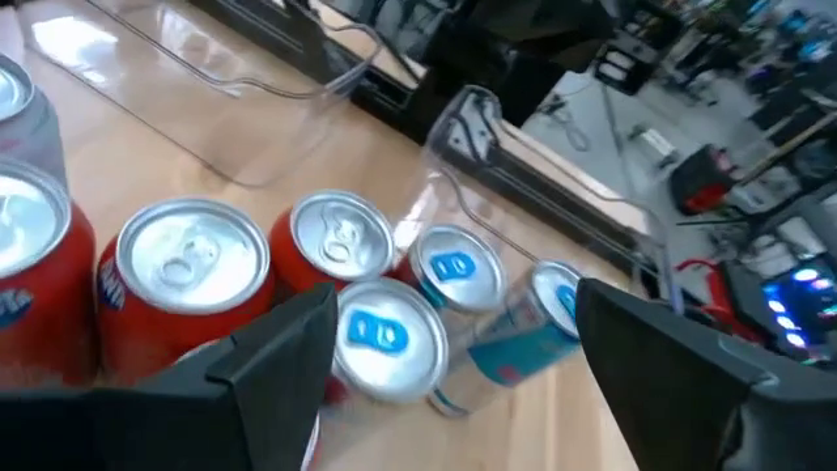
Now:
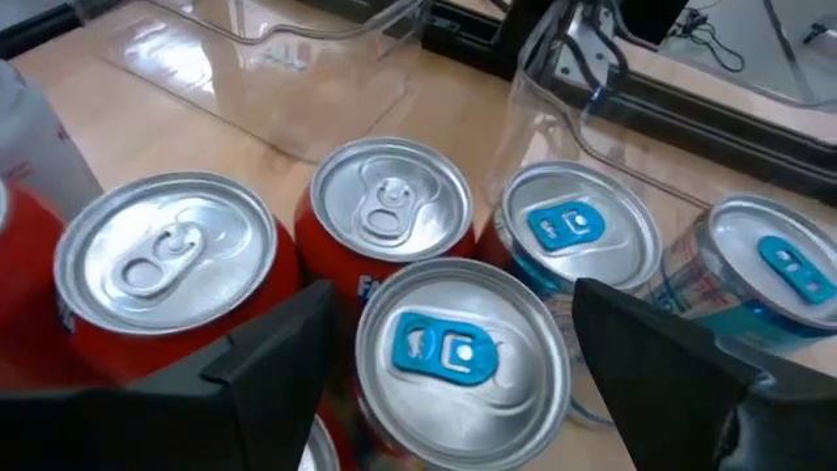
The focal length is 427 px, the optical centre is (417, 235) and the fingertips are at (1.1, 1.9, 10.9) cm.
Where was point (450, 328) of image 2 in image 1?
[382, 321]
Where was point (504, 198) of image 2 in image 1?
[418, 244]
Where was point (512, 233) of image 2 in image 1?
[422, 268]
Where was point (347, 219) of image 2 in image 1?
[313, 246]
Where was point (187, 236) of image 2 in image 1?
[207, 248]
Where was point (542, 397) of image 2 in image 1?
[429, 364]
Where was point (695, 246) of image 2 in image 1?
[525, 288]
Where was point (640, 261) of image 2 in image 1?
[493, 293]
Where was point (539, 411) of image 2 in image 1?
[427, 370]
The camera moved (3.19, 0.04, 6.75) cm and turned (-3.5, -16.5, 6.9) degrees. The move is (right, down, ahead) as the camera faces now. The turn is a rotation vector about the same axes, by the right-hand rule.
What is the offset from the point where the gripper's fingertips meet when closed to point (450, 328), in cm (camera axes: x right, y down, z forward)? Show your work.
Match in image 1: (382, 321)
Lens distortion: small
Corrected for the turn = (382, 321) rotated by (3.5, 16.5, -6.9) degrees = (515, 292)
Parallax in x = 515 - 450 = 65 px
Pixels from centre = 515 - 417 = 98 px
Depth = (focal length · move right - pixels from centre · move ahead) / parallax = (427 · 3.19 - 98 · 6.75) / 65 = (1362.13 - 661.5) / 65 = 700.63 / 65 = 10.8 cm
Right of the camera = (x - centre x) · depth / focal length = (450 - 417) · 10.8 / 427 = 0.8 cm
Down from the camera = (y - centre y) · depth / focal length = (328 - 235) · 10.8 / 427 = 2.4 cm
From the fingertips = (right, down, depth) - fingertips = (0.8, 2.4, 10.8) - (1.1, 1.9, 10.9) = (-0.3, 0.5, -0.1) cm
Between the fingers? yes
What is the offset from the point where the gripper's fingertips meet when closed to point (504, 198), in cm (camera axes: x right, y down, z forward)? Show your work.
Match in image 1: (418, 244)
Lens distortion: small
Corrected for the turn = (418, 244) rotated by (3.5, 16.5, -6.9) degrees = (544, 210)
Parallax in x = 544 - 504 = 40 px
Pixels from centre = 544 - 417 = 127 px
Depth = (focal length · move right - pixels from centre · move ahead) / parallax = (427 · 3.19 - 127 · 6.75) / 40 = (1362.13 - 857.25) / 40 = 504.88 / 40 = 12.6 cm
Right of the camera = (x - centre x) · depth / focal length = (504 - 417) · 12.6 / 427 = 2.6 cm
Down from the camera = (y - centre y) · depth / focal length = (198 - 235) · 12.6 / 427 = -1.1 cm
From the fingertips = (right, down, depth) - fingertips = (2.6, -1.1, 12.6) - (1.1, 1.9, 10.9) = (1.5, -3.0, 1.7) cm
Between the fingers? no
